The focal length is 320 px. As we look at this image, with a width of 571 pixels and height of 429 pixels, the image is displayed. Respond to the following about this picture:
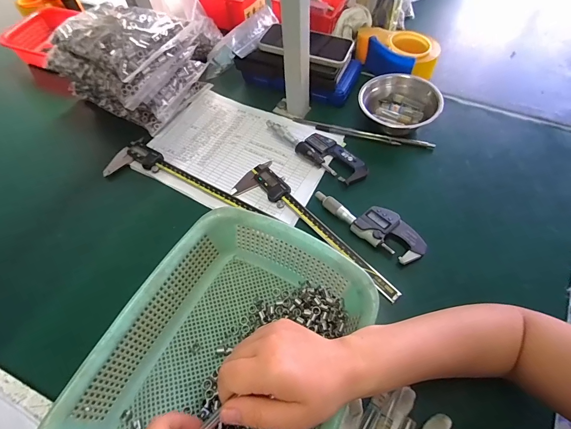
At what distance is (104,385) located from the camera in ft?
1.021

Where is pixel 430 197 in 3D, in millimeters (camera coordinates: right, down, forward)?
(212, -25, 469)

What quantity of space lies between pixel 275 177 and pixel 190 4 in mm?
408

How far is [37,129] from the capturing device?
0.831m

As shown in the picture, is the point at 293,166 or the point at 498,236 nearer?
the point at 498,236

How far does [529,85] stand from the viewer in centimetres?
58.8

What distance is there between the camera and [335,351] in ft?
0.892

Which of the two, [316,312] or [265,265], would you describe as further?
[265,265]

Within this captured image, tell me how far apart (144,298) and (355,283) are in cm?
22.0

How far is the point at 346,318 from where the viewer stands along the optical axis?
359 millimetres

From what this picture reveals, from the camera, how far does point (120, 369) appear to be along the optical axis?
1.072 ft

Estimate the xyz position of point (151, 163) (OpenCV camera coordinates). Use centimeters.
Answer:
(-22.0, -8.5, 52.8)

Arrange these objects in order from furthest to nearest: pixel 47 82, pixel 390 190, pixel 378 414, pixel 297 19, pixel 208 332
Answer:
pixel 47 82
pixel 390 190
pixel 297 19
pixel 208 332
pixel 378 414

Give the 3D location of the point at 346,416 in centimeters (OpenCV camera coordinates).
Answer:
(6.3, 20.8, 33.0)

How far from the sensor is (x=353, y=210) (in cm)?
51.0

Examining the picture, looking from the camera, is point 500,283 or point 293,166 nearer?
point 500,283

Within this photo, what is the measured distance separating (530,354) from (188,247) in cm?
34.9

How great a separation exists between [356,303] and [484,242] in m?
0.217

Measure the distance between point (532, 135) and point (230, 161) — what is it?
1.633 ft

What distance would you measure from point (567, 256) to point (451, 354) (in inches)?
9.90

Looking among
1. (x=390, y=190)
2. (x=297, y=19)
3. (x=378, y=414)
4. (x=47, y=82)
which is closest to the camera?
(x=378, y=414)

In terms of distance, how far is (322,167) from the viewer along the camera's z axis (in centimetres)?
50.3

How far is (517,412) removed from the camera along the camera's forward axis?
0.331m
